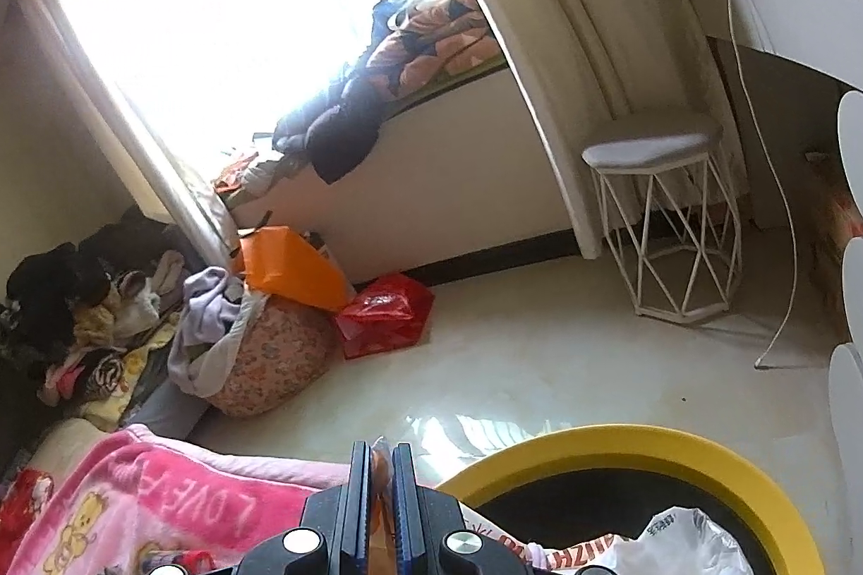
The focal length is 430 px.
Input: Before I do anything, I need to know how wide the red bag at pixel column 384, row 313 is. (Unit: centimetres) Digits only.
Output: 35.9
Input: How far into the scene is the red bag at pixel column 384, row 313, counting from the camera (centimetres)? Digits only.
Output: 148.6
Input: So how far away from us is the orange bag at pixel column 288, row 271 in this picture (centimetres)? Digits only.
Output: 149.9
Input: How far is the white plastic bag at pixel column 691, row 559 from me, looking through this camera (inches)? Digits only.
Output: 3.7
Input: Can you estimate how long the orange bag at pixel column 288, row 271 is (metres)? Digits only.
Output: 0.421
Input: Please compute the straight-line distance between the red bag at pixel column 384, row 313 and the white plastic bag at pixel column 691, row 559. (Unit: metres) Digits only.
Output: 1.407
